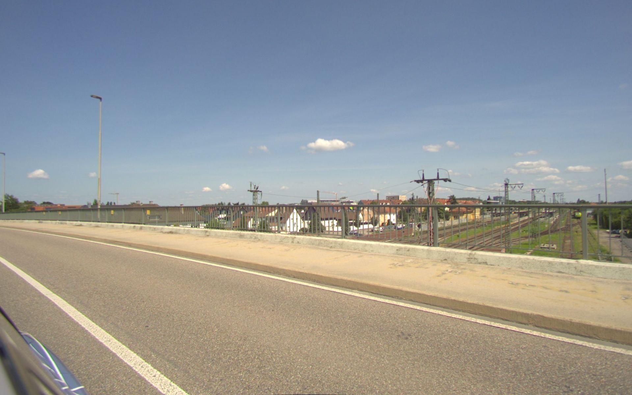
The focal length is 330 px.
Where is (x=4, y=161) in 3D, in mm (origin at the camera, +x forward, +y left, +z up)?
(41225, 38435, 4260)

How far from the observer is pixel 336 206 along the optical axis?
8858 mm

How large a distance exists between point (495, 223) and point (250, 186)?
32.7m

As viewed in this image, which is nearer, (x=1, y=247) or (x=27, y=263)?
(x=27, y=263)

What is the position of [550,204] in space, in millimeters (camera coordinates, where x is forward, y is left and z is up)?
(5783, -4221, -141)

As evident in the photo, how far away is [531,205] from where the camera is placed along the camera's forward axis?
19.6ft

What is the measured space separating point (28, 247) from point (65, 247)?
1.49m

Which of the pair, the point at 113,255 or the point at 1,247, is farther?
the point at 1,247

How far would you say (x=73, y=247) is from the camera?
11.7 meters

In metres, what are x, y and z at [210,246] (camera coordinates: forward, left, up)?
(9.76, 2.99, -1.44)

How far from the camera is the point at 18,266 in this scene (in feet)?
26.1

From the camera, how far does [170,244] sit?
10420mm

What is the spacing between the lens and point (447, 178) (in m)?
24.4

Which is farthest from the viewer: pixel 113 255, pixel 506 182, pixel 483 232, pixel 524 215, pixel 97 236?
pixel 506 182

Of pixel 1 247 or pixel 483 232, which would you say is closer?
pixel 483 232

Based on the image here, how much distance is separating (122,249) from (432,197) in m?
21.1

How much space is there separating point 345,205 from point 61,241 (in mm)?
13015

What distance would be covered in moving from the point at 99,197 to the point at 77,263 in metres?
16.1

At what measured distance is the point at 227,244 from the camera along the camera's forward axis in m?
10.2

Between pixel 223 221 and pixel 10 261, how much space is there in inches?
234

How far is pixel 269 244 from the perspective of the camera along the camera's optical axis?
9823mm

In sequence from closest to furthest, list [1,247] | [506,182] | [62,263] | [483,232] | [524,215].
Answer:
[524,215], [483,232], [62,263], [1,247], [506,182]

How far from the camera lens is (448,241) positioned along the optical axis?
275 inches
